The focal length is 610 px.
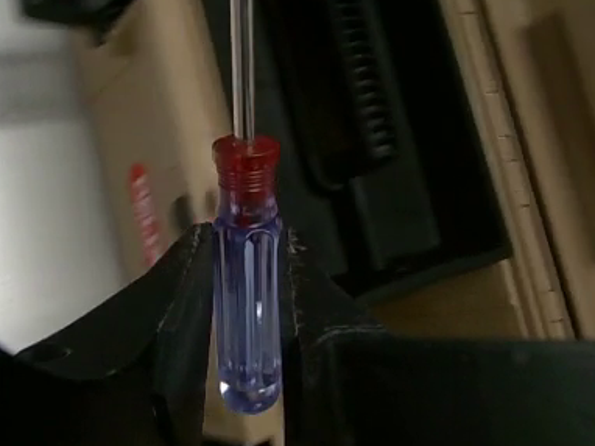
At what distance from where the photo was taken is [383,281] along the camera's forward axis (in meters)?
0.339

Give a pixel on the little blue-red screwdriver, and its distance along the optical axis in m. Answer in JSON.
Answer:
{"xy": [248, 292], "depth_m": 0.145}

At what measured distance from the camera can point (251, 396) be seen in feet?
0.518

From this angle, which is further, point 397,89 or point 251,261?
point 397,89

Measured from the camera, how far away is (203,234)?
0.448ft

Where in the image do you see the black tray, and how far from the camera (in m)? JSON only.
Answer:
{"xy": [374, 105], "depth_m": 0.347}

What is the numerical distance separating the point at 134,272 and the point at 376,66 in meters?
0.198

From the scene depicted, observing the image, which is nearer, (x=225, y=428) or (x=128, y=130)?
(x=225, y=428)

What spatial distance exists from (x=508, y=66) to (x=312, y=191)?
6.64 inches

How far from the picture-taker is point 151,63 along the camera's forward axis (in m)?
0.276

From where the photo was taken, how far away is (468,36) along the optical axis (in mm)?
418

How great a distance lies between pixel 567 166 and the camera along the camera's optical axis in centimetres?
42.8

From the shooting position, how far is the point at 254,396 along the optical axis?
158 millimetres

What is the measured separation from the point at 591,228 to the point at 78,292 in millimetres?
347

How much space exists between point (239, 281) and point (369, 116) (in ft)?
0.726

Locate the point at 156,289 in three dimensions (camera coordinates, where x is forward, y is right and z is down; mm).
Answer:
(102, -24, 11)

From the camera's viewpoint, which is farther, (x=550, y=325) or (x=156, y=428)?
(x=550, y=325)

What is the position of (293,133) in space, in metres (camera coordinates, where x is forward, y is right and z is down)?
(0.365, -0.003, -0.054)

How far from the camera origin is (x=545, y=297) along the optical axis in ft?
1.366
